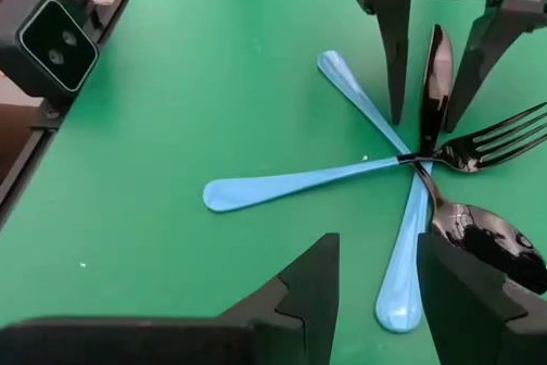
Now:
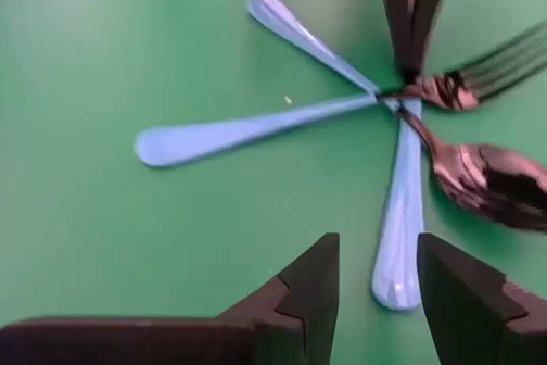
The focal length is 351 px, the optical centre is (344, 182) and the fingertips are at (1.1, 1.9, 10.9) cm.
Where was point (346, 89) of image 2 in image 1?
[388, 148]
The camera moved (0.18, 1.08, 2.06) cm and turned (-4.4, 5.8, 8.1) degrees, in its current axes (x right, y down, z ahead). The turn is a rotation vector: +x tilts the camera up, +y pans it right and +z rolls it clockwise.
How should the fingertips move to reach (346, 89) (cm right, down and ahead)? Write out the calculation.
Match in image 1: (388, 148)
Lens distortion: small
Without the rotation = (388, 148) rotated by (4.4, -5.8, -8.1) degrees = (345, 118)
Disparity in y = 118 - 89 = 29 px
Pixels from centre = 118 - 182 = -64 px
Depth = (focal length * move down - pixels from centre * move ahead) / disparity = (351 * 1.08 - (-64) * 2.06) / 29 = (379.08 - (-131.84)) / 29 = 510.92 / 29 = 17.6 cm
Right of the camera = (x - centre x) * depth / focal length = (346 - 344) * 17.6 / 351 = 0.1 cm
Down from the camera = (y - centre y) * depth / focal length = (89 - 182) * 17.6 / 351 = -4.7 cm
From the fingertips = (right, down, depth) - fingertips = (0.1, -4.7, 17.6) - (1.1, 1.9, 10.9) = (-1.0, -6.6, 6.7) cm
Between the fingers? no
